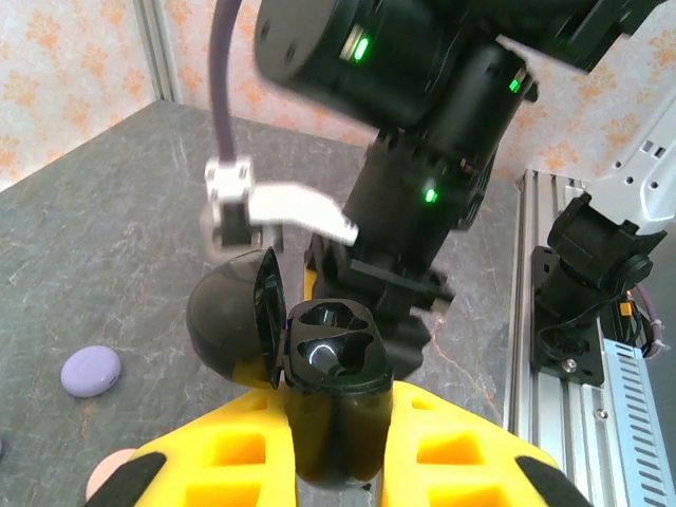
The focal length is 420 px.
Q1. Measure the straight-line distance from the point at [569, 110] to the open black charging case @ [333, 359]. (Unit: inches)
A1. 27.9 in

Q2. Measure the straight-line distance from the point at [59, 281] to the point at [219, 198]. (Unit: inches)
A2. 15.5 in

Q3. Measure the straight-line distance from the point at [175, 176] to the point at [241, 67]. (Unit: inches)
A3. 11.2 in

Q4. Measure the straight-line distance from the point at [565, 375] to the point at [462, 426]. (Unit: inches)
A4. 16.6 in

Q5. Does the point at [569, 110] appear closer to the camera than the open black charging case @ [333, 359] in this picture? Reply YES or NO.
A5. NO

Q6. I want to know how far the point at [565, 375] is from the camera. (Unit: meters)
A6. 0.419 m

